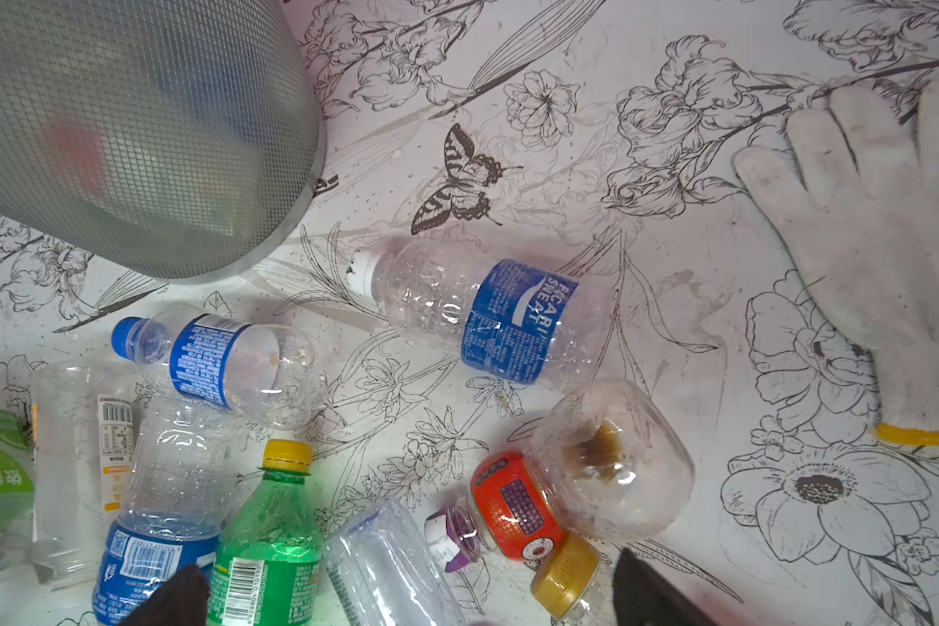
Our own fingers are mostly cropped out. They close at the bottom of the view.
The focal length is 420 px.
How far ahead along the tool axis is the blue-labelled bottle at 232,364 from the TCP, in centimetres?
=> 16.4 centimetres
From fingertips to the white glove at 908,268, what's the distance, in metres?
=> 0.345 metres
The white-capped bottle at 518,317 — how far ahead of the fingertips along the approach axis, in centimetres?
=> 15.1 centimetres
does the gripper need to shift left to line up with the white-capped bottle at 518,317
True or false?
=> False
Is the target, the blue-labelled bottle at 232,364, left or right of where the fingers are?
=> Left
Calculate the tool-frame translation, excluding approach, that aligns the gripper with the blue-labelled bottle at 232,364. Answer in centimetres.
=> 11.1 centimetres left; 3.5 centimetres down
